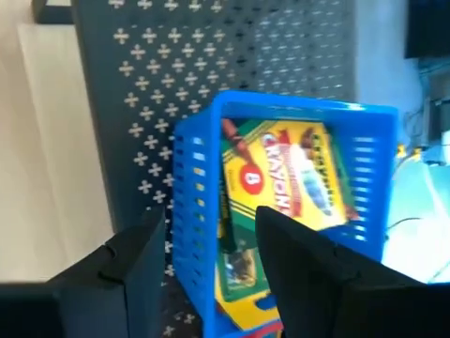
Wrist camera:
- Give the lateral move that would center the gripper on the blue basket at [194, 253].
- 0.6cm left
- How far is the blue basket displaced vertically from the end effector's aim, in the end effector frame?
- 4.1cm down
